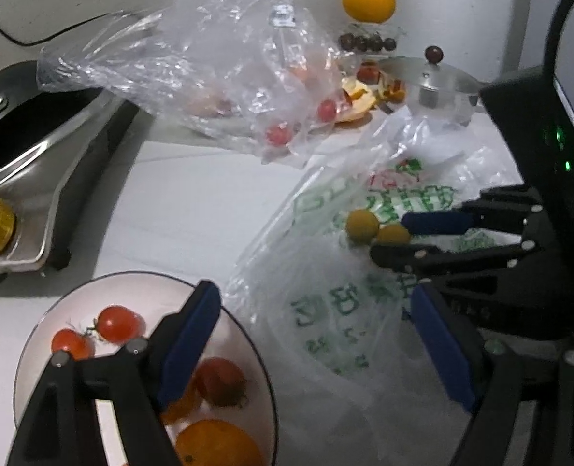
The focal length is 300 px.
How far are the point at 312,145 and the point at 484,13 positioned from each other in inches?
28.32

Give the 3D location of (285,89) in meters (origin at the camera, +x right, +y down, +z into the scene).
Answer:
(-0.004, -0.150, 0.284)

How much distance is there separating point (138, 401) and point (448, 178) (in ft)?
0.918

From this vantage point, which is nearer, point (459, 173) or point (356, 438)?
point (356, 438)

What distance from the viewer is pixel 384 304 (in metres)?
0.188

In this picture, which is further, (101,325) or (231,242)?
(231,242)

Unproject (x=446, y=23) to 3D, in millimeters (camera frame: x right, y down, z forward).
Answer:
(387, -516, 516)

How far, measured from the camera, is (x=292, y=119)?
0.997ft

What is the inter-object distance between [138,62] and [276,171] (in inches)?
9.34

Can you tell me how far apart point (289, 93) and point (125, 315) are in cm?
25.7

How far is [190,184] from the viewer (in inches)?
11.53

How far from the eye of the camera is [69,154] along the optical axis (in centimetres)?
20.2

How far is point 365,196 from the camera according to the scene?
9.68 inches

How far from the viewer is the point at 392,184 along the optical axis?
0.250 m

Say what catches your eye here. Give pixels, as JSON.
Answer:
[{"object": "induction cooker", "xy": [25, 186]}, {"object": "crumpled clear bag", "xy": [228, 51]}]

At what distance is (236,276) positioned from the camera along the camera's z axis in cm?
19.8

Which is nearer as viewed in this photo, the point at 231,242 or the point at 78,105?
the point at 231,242

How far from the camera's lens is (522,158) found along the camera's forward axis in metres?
0.074
